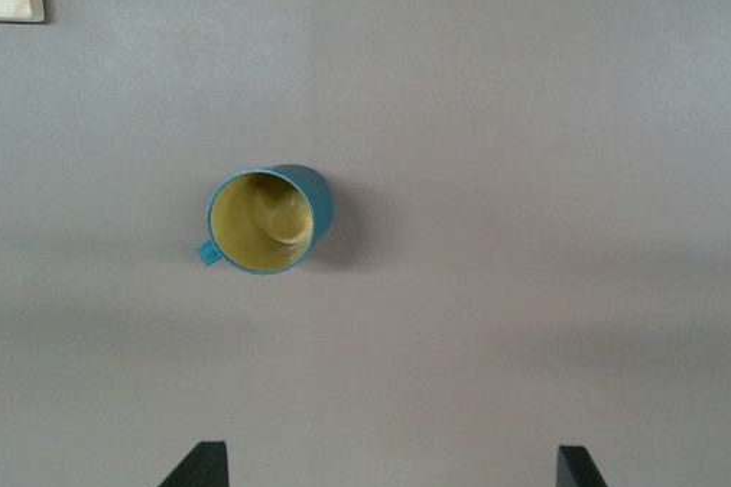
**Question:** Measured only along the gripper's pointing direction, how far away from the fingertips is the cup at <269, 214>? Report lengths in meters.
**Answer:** 0.357 m

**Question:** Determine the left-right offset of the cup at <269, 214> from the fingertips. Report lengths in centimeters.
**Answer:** 13.8 cm left

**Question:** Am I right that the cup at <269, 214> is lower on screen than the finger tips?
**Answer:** no

